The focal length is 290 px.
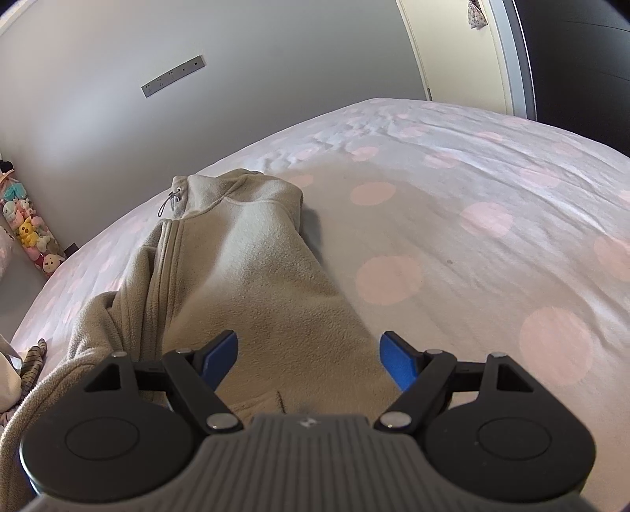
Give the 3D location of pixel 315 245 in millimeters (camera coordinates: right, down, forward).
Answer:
(7, -26, 382)

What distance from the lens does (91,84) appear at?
125.7cm

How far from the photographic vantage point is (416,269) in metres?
0.288

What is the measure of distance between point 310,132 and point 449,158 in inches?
22.43

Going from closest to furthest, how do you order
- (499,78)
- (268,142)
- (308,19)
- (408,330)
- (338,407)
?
(338,407)
(408,330)
(268,142)
(499,78)
(308,19)

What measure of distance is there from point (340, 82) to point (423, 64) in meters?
0.732

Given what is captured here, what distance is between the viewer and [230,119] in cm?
170.1

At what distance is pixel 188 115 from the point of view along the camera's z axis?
1607 millimetres

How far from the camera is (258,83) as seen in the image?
163.7 centimetres

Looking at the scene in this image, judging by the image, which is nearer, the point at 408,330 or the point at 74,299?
the point at 408,330

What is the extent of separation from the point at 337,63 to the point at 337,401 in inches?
83.81

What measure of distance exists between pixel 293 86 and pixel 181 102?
737 millimetres

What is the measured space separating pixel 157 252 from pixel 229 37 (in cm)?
183.3

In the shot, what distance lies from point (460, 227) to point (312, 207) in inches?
9.25

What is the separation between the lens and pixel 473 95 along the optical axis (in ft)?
5.058

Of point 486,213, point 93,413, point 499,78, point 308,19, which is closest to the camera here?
point 93,413

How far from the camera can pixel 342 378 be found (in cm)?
20.6

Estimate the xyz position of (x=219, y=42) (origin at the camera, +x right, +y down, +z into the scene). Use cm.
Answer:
(-58.0, -141.4, 142.4)

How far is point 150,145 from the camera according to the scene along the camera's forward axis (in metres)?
1.618

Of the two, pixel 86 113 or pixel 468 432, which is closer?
pixel 468 432

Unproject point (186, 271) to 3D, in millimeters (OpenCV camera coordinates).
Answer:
(-138, 8, 309)

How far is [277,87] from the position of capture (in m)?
1.684

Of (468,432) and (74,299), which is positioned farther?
(74,299)
